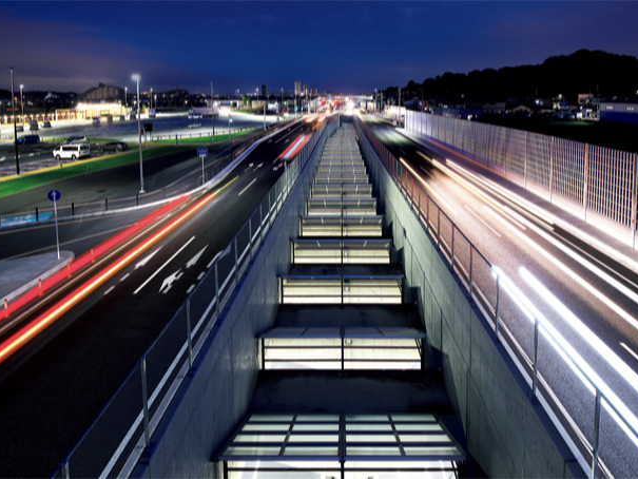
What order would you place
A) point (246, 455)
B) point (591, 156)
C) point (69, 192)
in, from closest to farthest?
point (246, 455) → point (591, 156) → point (69, 192)

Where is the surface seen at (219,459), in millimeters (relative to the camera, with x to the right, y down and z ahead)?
(-1711, 3794, 9098)

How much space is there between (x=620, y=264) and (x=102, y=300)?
16.0m

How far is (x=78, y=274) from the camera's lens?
19718 mm

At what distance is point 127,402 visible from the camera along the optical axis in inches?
233

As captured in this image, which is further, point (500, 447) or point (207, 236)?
point (207, 236)

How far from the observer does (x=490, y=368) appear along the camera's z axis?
852 centimetres

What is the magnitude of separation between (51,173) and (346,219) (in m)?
31.4

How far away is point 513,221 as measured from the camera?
2157 cm

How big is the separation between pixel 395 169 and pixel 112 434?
73.3ft

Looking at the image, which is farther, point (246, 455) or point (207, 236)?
point (207, 236)

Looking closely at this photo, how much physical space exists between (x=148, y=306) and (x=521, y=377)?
40.8 ft

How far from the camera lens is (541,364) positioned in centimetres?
698

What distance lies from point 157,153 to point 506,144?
42214 millimetres

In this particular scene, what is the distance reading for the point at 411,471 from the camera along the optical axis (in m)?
9.92

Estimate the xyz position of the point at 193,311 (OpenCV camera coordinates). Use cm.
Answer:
(-205, 118, 860)

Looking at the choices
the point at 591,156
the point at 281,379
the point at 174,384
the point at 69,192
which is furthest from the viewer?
the point at 69,192

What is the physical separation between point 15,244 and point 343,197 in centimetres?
1768

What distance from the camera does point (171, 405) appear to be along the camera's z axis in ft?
23.6

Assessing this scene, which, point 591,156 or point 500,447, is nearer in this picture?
point 500,447

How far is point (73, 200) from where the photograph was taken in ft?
115

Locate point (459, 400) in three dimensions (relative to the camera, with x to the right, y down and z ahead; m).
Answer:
(2.98, 3.42, 11.26)

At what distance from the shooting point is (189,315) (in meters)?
8.04
